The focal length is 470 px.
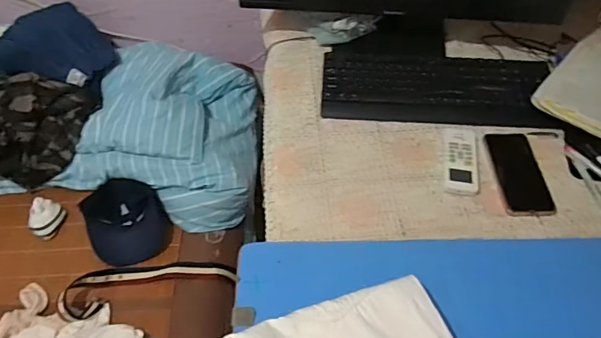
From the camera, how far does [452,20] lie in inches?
39.49

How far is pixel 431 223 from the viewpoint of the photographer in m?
0.75

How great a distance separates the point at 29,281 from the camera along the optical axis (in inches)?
40.81

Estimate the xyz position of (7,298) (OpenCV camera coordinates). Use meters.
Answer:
(-0.635, 0.281, 1.010)

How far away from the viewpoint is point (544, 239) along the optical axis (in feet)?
2.41

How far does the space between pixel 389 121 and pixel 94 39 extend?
81.5 cm

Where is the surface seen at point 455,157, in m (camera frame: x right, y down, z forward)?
(0.263, -0.021, 0.805)

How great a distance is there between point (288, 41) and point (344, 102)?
235mm

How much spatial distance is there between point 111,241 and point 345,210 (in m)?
0.60

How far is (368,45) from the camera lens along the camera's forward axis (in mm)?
1054

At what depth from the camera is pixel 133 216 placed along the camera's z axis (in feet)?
3.60

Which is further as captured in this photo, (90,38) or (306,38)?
(90,38)

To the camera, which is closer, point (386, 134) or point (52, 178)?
point (386, 134)

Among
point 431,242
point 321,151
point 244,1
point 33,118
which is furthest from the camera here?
point 33,118

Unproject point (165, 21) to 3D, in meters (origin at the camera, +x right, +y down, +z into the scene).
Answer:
(-0.388, -0.427, 1.334)

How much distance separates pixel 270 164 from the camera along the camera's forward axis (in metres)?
0.83

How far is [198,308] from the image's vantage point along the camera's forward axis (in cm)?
101.8

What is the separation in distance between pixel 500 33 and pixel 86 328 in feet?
3.42

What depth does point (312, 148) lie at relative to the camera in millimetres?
838

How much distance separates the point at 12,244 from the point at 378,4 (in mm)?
1002

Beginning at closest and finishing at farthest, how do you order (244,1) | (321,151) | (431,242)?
(431,242), (321,151), (244,1)

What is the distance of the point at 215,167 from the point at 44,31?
572 millimetres
